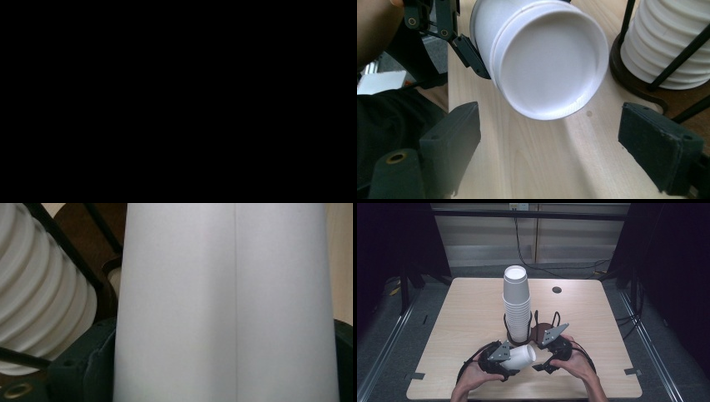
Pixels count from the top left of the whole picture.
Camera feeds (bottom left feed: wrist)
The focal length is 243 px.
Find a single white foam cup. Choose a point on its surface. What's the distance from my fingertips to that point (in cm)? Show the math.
Where the fingertips would meet: at (216, 327), depth ≈ 11.2 cm
Single white foam cup: at (226, 314), depth ≈ 5.8 cm
Forward = object depth - fingertip depth = 5.8 - 11.2 = -5.4 cm
Right of the fingertips ≈ -0.3 cm
Down from the fingertips ≈ -0.6 cm
Distance = sqrt(forward^2 + right^2 + down^2) = sqrt((-5.4)^2 + (-0.3)^2 + (-0.6)^2) = 5.4 cm
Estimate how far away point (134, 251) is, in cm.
6.8
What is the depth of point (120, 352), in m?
0.070
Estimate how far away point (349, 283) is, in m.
0.169
